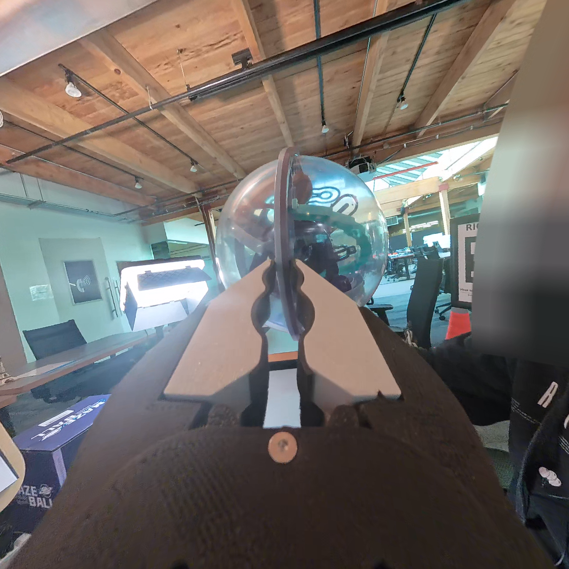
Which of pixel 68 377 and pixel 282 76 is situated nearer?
pixel 68 377

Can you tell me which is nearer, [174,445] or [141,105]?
[174,445]

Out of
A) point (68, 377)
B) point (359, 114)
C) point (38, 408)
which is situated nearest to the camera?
point (68, 377)

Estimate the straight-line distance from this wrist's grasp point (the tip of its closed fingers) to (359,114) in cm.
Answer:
464.5

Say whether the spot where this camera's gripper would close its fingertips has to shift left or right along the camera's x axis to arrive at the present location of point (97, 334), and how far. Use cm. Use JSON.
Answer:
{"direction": "left", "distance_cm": 360.0}

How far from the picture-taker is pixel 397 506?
0.139 ft

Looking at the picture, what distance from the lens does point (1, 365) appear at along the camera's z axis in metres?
1.381

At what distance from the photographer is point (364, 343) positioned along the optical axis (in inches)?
3.14

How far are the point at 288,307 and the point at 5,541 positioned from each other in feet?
6.583

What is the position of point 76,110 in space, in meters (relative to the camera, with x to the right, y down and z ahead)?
(-2.542, -2.132, 2.919)

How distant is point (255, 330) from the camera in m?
0.084

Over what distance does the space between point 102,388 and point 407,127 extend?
20.850 feet

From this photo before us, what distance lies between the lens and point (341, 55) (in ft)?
9.237

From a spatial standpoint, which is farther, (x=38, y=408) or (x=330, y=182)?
(x=38, y=408)

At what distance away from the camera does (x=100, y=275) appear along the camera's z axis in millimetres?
4818

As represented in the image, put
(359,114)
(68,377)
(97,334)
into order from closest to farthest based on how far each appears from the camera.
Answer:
(68,377) → (359,114) → (97,334)

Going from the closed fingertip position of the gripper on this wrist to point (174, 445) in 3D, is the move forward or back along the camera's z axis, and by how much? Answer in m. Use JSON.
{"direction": "back", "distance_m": 0.102}

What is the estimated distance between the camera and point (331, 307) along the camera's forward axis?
0.315 feet

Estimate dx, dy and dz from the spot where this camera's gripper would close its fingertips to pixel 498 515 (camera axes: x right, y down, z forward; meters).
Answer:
(0.040, 0.057, -0.108)

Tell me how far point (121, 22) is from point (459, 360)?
11.098 feet

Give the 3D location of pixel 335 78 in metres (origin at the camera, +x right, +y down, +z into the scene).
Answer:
(0.672, -2.728, 3.155)

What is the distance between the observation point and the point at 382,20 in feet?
6.668

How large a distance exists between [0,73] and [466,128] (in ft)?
20.841

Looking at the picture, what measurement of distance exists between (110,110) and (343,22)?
9.522 feet

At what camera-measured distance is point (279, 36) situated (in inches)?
96.09

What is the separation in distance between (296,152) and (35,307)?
5556 millimetres

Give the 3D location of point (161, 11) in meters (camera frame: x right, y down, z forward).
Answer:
(-1.056, -2.334, 2.043)
